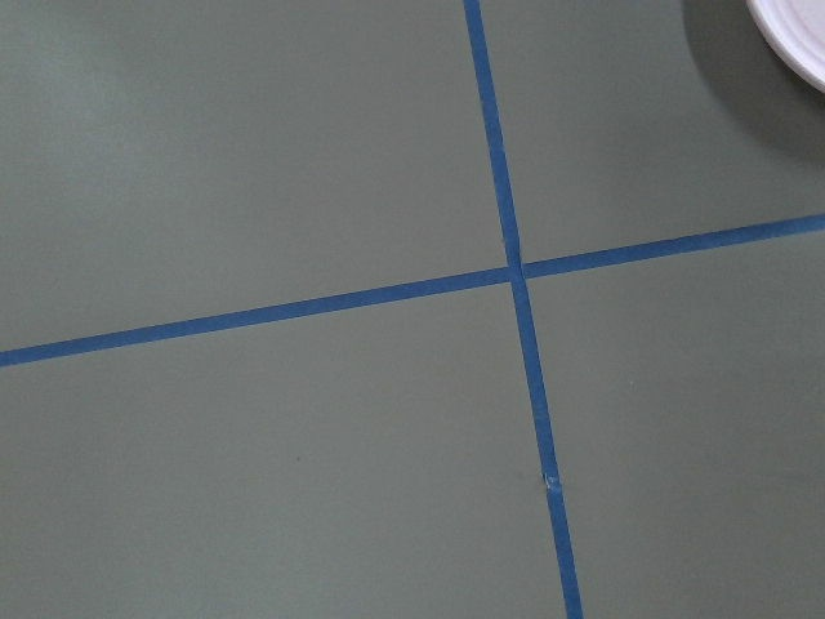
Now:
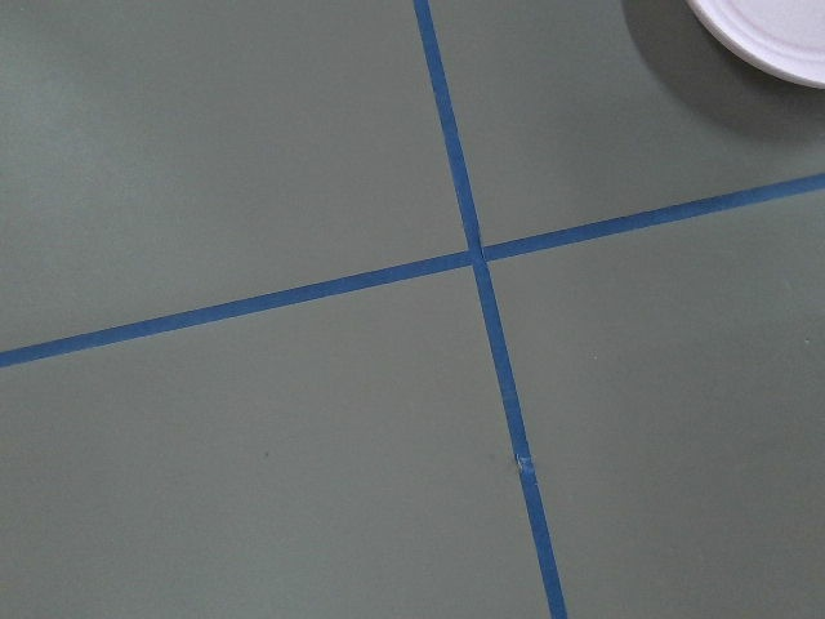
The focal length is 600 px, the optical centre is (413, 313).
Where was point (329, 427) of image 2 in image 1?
[360, 436]
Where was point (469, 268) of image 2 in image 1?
[507, 285]
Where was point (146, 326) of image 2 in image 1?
[183, 327]
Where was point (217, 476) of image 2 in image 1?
[248, 477]
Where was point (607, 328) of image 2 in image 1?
[645, 353]
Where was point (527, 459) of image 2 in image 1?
[556, 479]
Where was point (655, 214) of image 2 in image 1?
[702, 239]
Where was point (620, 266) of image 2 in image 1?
[662, 290]
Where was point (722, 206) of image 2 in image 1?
[772, 234]
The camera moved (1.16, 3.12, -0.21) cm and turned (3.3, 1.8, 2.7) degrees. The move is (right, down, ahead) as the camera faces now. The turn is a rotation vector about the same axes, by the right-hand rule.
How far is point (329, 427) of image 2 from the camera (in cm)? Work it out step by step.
Same point in image 1: (360, 436)
Lens distortion: small
With the camera's turn undone = (360, 436) rotated by (-3.3, -1.8, -2.7) degrees = (347, 476)
Shift in y = 476 - 427 = 49 px
Pixels from centre = 476 - 313 = 163 px
Depth = (focal length × move down - pixels from centre × move ahead) / shift = (600 × 3.12 - 163 × (-0.21)) / 49 = (1872 - (-34.23)) / 49 = 1906.23 / 49 = 38.9 cm
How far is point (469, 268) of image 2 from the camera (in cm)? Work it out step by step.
Same point in image 1: (507, 285)
Lens distortion: small
With the camera's turn undone = (507, 285) rotated by (-3.3, -1.8, -2.7) degrees = (487, 316)
Shift in y = 316 - 268 = 48 px
Pixels from centre = 316 - 313 = 3 px
Depth = (focal length × move down - pixels from centre × move ahead) / shift = (600 × 3.12 - 3 × (-0.21)) / 48 = (1872 - (-0.63)) / 48 = 1872.63 / 48 = 39.0 cm
